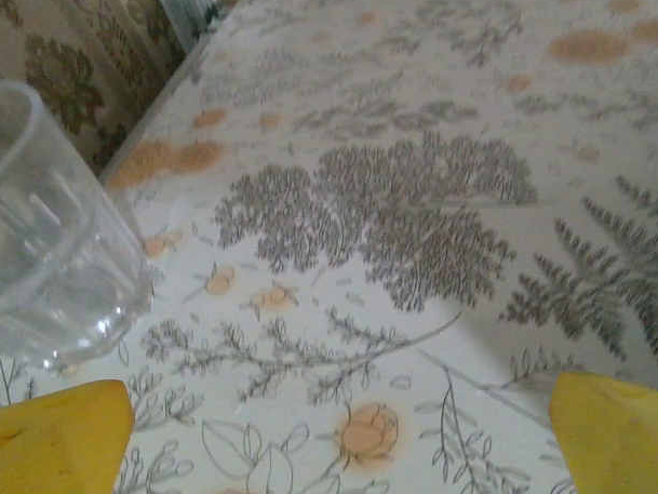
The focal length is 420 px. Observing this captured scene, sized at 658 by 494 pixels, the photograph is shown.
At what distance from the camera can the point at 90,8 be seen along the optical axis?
0.333 m

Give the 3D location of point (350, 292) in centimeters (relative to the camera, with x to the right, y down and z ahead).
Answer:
(0.9, 1.9, 17.3)

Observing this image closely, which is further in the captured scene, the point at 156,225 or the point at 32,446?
the point at 156,225

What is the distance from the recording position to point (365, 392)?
14.7cm

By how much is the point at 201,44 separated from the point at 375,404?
1.109 ft

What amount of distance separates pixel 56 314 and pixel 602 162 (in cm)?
23.9

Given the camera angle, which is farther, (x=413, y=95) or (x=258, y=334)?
(x=413, y=95)

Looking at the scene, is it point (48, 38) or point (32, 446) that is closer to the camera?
point (32, 446)

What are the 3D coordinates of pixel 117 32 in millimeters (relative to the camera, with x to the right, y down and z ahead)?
(-184, -186, 361)

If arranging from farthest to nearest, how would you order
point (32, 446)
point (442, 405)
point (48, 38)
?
point (48, 38)
point (442, 405)
point (32, 446)

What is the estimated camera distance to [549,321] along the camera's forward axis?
149 mm

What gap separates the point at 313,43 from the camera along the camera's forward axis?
0.311 metres

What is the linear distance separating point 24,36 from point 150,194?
162mm

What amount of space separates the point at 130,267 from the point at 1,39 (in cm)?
21.1

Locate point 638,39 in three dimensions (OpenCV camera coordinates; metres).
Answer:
(0.178, -0.120, 0.239)

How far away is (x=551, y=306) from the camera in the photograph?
153mm

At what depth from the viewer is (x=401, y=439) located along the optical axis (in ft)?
0.446

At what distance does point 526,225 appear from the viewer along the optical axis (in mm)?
176

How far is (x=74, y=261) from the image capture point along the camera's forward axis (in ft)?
0.504

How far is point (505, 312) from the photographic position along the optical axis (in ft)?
0.508

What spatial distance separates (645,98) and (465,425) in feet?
0.625

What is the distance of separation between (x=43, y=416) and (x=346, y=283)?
118 mm

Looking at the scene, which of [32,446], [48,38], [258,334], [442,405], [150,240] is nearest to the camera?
[32,446]
